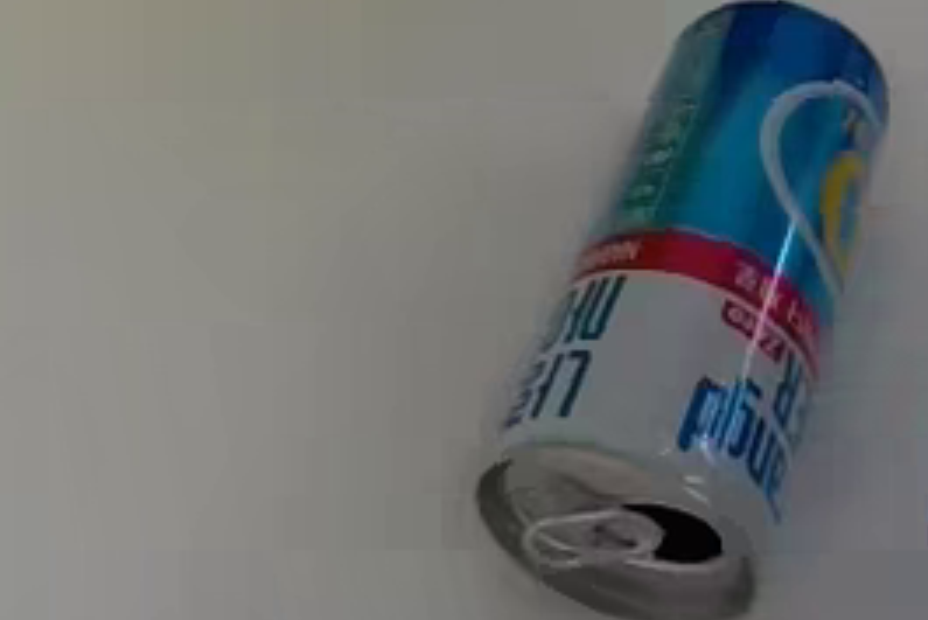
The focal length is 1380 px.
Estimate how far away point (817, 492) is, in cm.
27.4
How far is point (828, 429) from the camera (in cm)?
28.6
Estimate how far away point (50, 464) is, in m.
0.28
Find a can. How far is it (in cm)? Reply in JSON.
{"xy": [667, 418], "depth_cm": 23.3}
